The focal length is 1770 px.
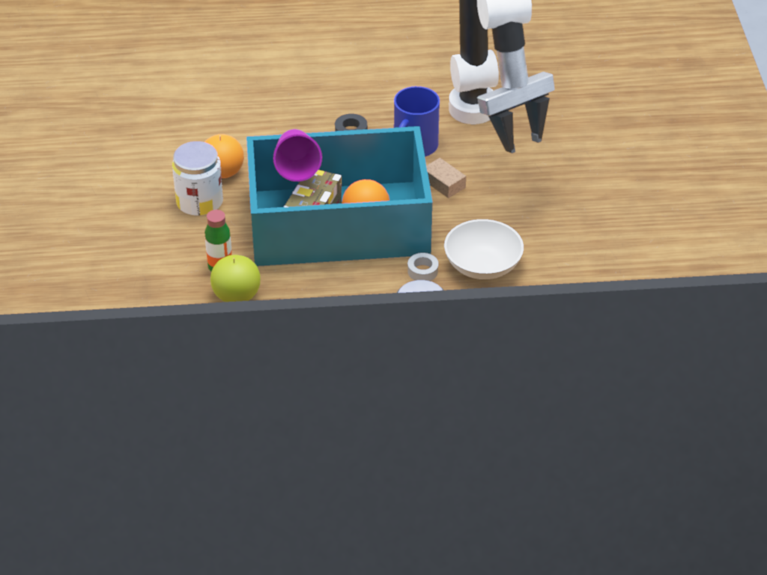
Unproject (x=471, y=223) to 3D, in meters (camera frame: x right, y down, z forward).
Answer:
(0.150, -0.109, 3.000)

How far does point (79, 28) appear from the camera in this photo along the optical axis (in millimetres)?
3468

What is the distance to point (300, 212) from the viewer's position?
9.534 feet

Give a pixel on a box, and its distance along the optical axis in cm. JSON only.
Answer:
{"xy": [446, 178], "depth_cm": 310.1}

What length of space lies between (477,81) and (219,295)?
2.168ft

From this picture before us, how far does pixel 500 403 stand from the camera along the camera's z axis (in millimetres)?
2605

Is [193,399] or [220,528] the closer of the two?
[193,399]

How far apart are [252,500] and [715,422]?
0.72 metres

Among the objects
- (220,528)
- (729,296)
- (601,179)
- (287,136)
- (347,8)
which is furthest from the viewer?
(347,8)

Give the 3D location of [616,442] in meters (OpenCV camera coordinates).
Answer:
(0.354, 0.237, 2.688)

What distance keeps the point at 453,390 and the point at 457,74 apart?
822mm

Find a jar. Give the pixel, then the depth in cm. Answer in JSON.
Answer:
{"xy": [197, 178], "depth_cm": 300.8}

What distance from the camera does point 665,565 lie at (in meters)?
2.92

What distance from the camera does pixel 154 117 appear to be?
327.0 cm

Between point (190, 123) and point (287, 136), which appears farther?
point (190, 123)

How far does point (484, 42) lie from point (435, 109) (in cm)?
15.7

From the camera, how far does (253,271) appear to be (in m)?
2.88

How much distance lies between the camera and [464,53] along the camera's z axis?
3.18m

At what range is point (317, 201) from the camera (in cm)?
299.1
